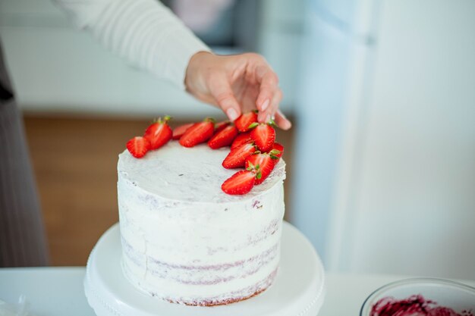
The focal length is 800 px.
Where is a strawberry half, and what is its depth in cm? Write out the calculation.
Location: (198, 133)
Endpoints: (180, 144), (214, 123)
Size in pixels = sqrt((214 - 180)^2 + (144 - 123)^2) = 40 px
Real size ≈ 3.9 cm
Depth = focal length * real size / size in pixels = 800 * 3.9 / 40 = 78.0 cm
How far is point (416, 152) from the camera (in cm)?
110.2
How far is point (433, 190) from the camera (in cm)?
110.9
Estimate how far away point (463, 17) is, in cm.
103.7
